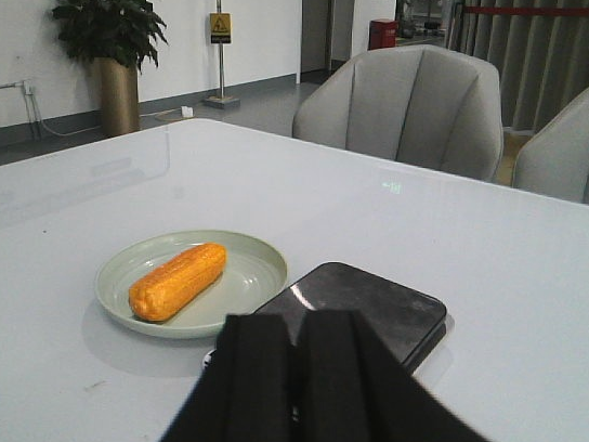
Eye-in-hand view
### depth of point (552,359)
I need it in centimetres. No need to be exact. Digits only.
49

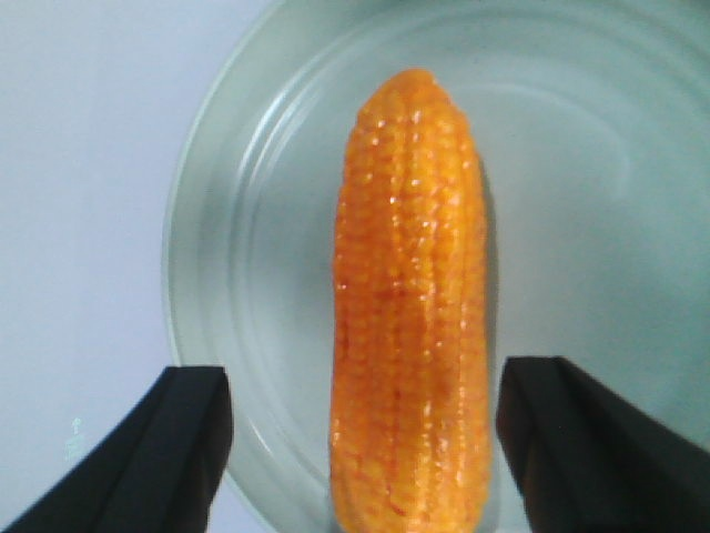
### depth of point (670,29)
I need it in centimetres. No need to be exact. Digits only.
14

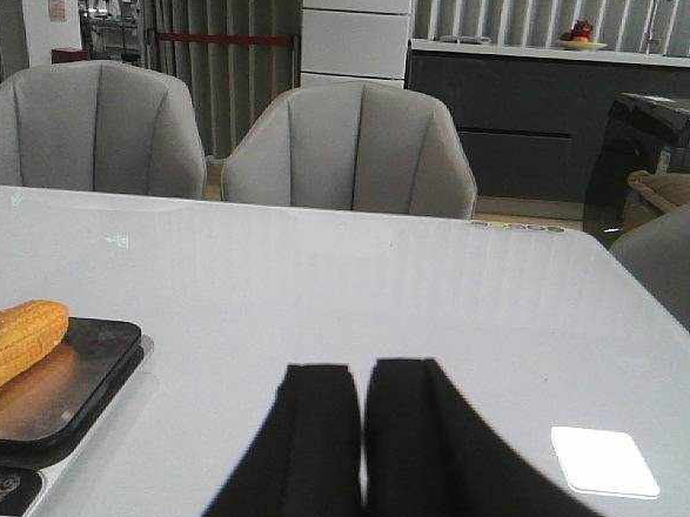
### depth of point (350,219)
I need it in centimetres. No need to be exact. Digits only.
86

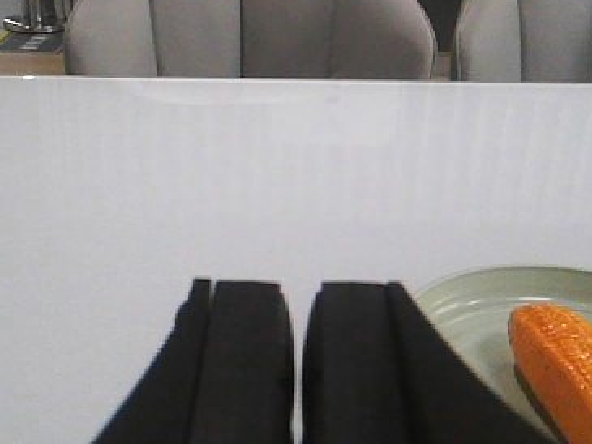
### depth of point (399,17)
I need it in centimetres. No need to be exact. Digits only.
105

